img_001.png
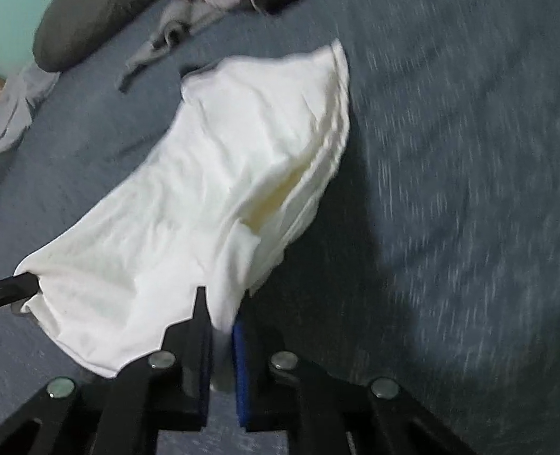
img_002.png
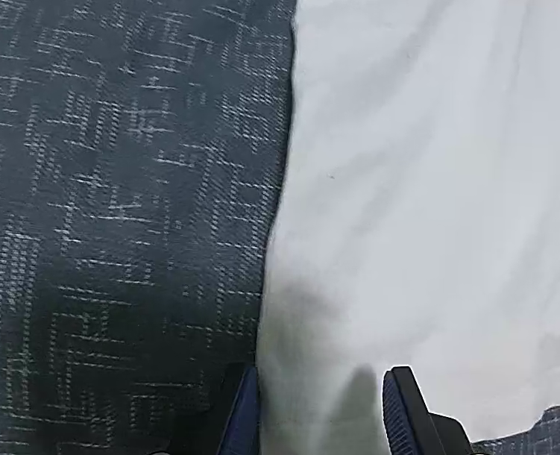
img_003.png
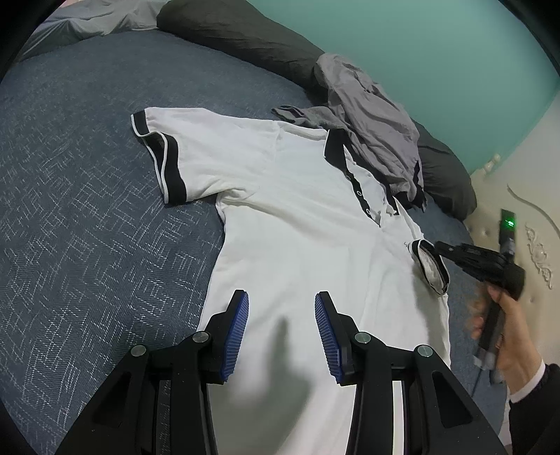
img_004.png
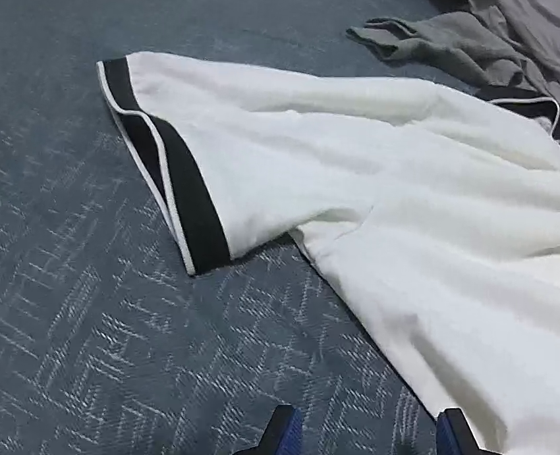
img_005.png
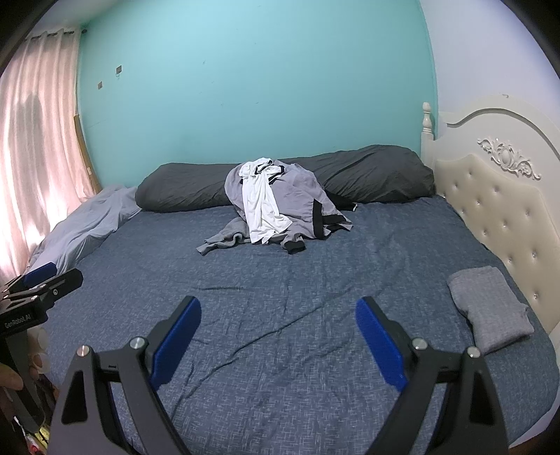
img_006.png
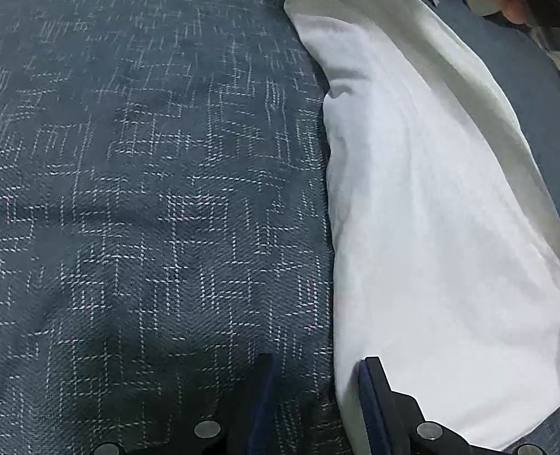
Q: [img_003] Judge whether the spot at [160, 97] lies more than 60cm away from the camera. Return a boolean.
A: false
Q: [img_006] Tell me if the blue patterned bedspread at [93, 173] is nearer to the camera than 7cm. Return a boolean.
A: false
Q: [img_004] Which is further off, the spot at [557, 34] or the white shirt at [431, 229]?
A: the spot at [557, 34]
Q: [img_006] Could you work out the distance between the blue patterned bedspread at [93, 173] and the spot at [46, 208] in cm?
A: 2.5cm
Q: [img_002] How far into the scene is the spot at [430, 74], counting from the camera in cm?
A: 17.4cm
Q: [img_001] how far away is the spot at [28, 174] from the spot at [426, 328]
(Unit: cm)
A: 93.7cm
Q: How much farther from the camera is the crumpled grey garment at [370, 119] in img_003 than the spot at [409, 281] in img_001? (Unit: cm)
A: 28.7cm
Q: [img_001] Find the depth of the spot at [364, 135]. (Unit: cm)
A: 26.3cm
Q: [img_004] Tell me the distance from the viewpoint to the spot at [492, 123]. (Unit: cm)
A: 23.1cm
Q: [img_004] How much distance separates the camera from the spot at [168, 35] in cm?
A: 28.0cm
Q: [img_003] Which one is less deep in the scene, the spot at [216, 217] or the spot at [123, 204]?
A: the spot at [123, 204]
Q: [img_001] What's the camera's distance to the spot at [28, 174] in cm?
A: 67.8cm
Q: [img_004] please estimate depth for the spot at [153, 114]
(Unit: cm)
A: 18.9cm
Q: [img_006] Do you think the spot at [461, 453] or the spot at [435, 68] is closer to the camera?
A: the spot at [461, 453]
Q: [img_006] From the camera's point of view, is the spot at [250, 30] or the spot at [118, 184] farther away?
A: the spot at [250, 30]
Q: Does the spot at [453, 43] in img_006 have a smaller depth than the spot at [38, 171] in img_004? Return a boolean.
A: false
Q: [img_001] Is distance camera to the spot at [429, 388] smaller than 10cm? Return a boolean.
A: false
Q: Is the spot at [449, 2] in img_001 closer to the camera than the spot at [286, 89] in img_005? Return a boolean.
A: true
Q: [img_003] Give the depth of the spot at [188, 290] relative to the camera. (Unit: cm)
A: 13.0cm
